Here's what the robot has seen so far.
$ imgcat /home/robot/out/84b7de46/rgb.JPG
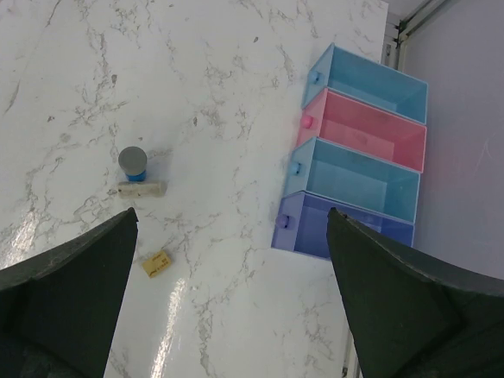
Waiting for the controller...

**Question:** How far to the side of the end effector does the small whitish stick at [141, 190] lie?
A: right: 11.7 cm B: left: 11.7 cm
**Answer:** B

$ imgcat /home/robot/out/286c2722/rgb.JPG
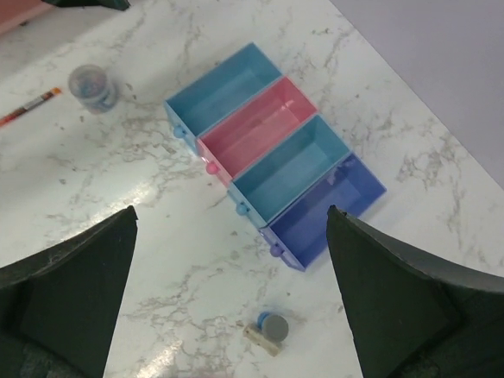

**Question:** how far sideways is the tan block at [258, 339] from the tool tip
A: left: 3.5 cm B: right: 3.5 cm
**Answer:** B

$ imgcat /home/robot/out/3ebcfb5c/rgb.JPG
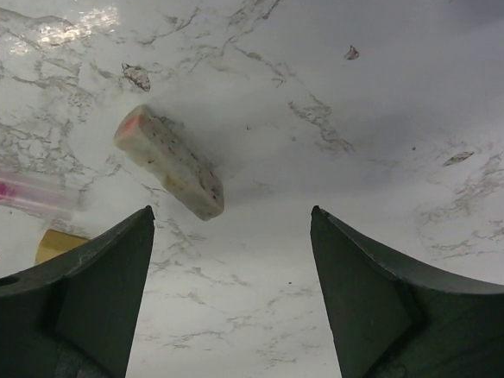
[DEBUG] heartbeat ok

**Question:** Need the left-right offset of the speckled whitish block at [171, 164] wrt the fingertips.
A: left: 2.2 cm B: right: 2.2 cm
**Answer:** A

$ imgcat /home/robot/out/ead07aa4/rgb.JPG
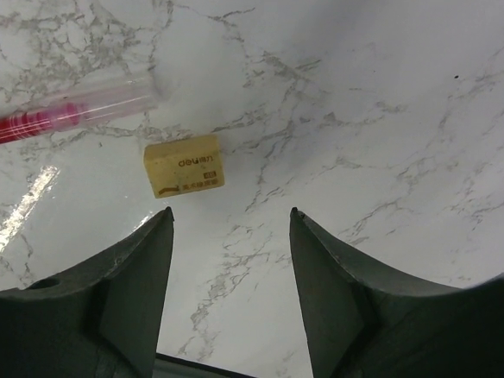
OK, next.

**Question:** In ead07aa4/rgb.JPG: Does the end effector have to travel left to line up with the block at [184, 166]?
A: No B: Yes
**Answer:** B

